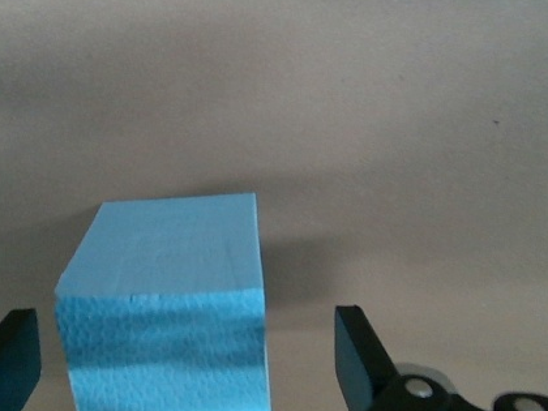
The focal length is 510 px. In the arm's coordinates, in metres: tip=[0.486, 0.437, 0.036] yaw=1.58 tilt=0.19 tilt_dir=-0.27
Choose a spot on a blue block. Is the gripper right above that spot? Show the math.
Blue block: at (161, 287)
Spot straight below the gripper: (187, 317)
Offset right in the picture ≈ -0.003 m
Offset up in the picture ≈ 0.030 m
Picture right, in the arm's axes = (cos(yaw), sin(yaw)) = (cos(1.58), sin(1.58)) = (-0.009, 1.000)
Picture up, in the arm's axes = (-sin(yaw), cos(yaw)) = (-1.000, -0.009)
Move = offset right * picture right + offset up * picture up = -0.003 * (-0.009, 1.000) + 0.030 * (-1.000, -0.009) = (-0.030, -0.003) m
New position = tip + move = (0.486, 0.437) + (-0.030, -0.003) = (0.456, 0.434) m
Distance to move = sqrt((-0.030)^2 + (-0.003)^2) = 0.030 m
Lined up (within 0.02 m)? 0.030 >= 0.02, so no
